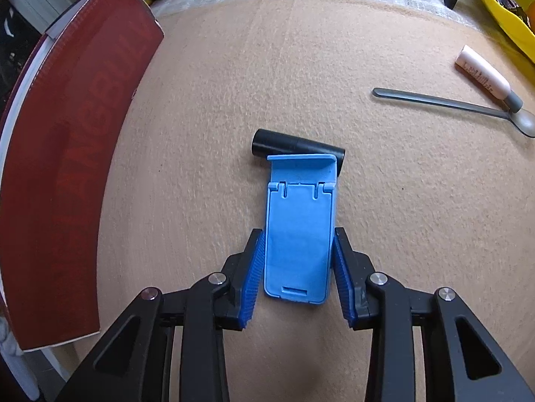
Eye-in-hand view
breadth of the blue folding phone stand located at 301,190 (centimetres):
3.5
range the black cylinder located at 268,143 to the blue folding phone stand located at 301,190 (centimetres):
3.2
depth reading for the blue folding phone stand located at 301,190 (centimetres):
11.9
range to the black cylinder (centimetres):
12.6
